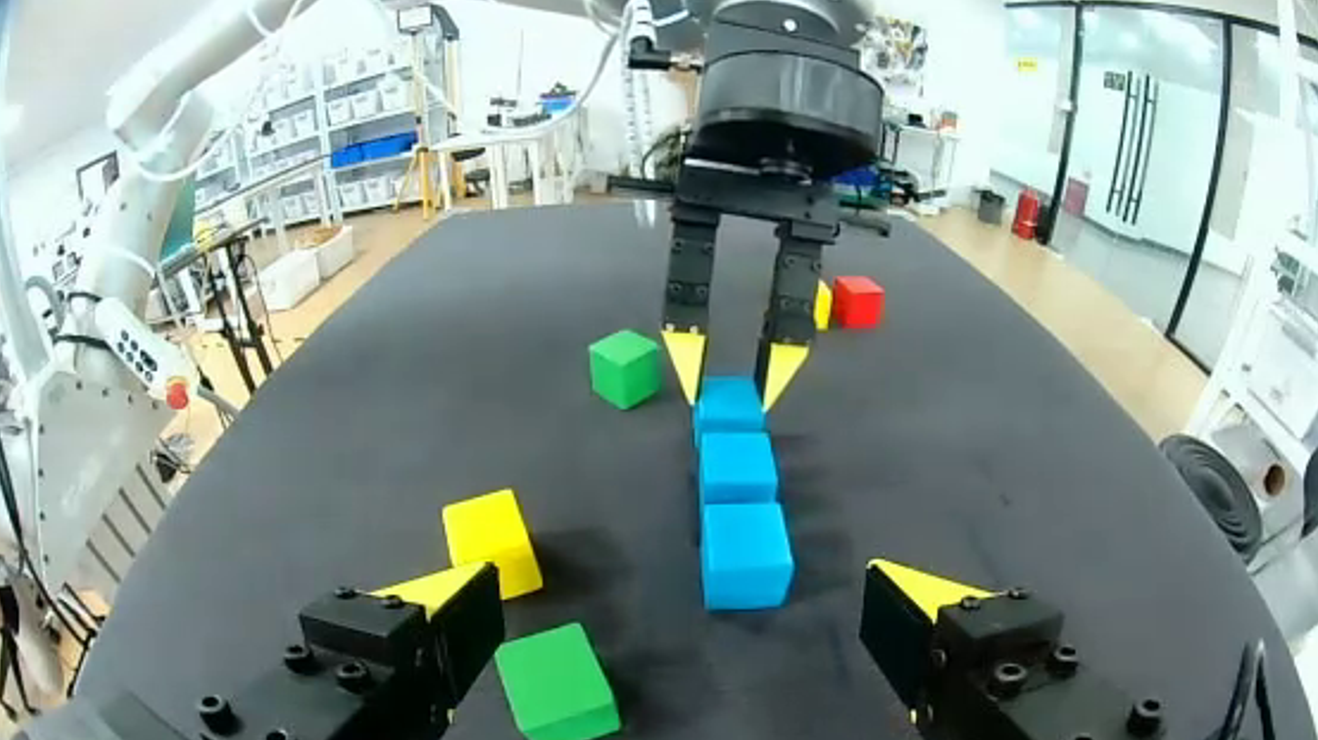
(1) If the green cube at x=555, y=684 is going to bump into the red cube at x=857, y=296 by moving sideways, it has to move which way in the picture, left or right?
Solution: right
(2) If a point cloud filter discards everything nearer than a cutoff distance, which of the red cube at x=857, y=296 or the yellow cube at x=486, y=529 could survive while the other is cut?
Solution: the red cube
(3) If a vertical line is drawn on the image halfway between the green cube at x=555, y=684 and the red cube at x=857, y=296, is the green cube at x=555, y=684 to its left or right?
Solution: left
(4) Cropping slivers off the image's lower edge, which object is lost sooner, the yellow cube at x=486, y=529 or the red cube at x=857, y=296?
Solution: the yellow cube
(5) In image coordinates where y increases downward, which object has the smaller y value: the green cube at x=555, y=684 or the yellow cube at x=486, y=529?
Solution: the yellow cube
